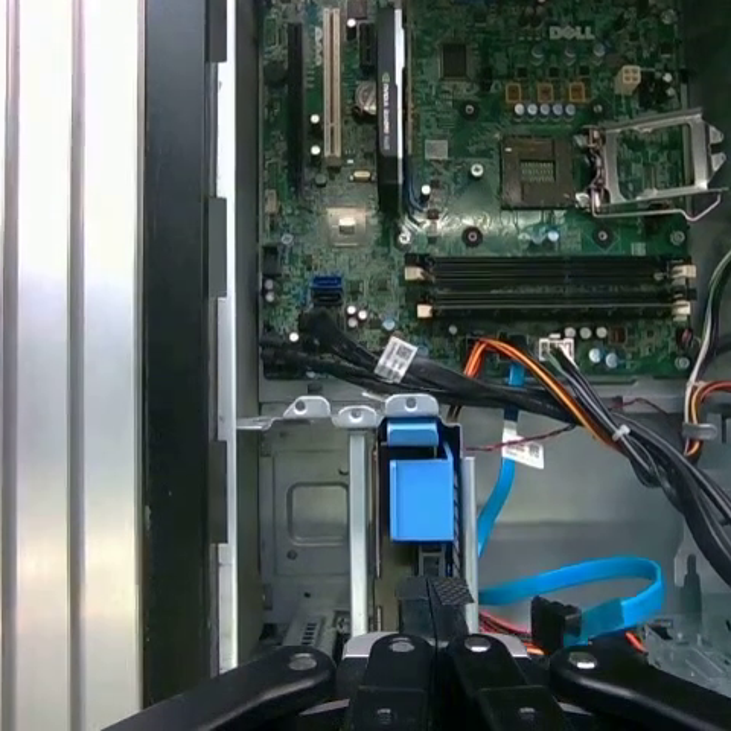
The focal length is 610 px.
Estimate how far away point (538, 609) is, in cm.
16.5
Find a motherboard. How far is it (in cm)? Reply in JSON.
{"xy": [515, 153], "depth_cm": 34.5}
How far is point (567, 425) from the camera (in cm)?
30.1
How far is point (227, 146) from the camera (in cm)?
19.2
